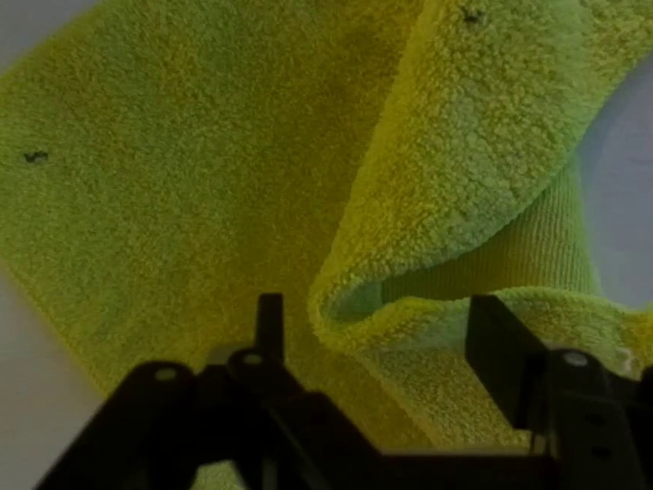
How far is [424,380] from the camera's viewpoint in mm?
213

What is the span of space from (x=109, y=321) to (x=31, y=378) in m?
0.057

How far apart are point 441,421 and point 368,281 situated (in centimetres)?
6.6

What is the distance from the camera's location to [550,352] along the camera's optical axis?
5.17 inches

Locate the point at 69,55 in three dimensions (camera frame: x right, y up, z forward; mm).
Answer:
(-103, 76, 213)

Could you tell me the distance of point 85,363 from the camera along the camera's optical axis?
25.5 cm

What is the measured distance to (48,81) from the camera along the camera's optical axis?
217 mm

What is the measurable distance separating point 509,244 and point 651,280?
0.065m

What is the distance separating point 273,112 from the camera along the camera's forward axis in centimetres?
21.6

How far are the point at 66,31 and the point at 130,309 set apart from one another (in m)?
0.120

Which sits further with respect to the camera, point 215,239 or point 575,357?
point 215,239

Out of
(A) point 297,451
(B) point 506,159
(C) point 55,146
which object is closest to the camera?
(A) point 297,451

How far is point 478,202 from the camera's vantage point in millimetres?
195

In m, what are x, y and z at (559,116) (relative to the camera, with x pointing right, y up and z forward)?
(0.079, 0.044, 0.197)

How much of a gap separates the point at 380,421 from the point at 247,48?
0.561ft

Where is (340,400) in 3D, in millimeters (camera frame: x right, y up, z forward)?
(6, -71, 252)

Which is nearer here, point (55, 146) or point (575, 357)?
point (575, 357)

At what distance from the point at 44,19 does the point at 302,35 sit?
0.103 m

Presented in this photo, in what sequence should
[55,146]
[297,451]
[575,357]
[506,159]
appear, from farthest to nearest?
[55,146]
[506,159]
[575,357]
[297,451]

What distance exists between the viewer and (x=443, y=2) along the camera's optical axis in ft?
0.622

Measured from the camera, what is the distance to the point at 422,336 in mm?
198

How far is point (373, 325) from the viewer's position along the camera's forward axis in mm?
200
